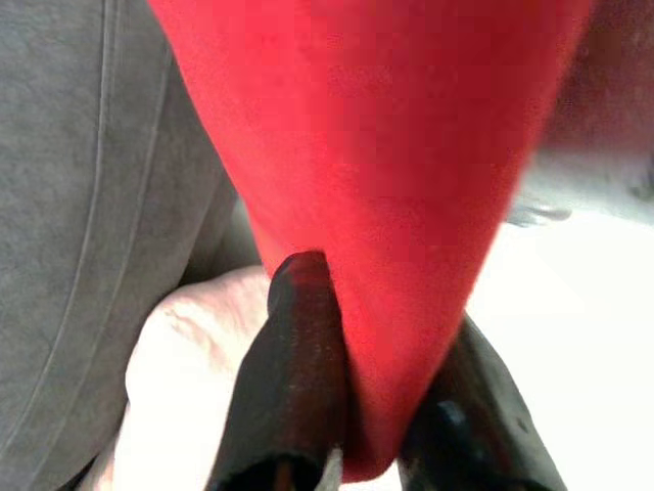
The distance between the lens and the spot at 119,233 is 315 millimeters.
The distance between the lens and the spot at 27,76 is 247 millimeters.
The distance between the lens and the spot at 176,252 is 372 millimeters.
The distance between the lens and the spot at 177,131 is 311 millimeters.
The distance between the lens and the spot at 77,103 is 261 millimeters.
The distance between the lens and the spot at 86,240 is 298 millimeters.
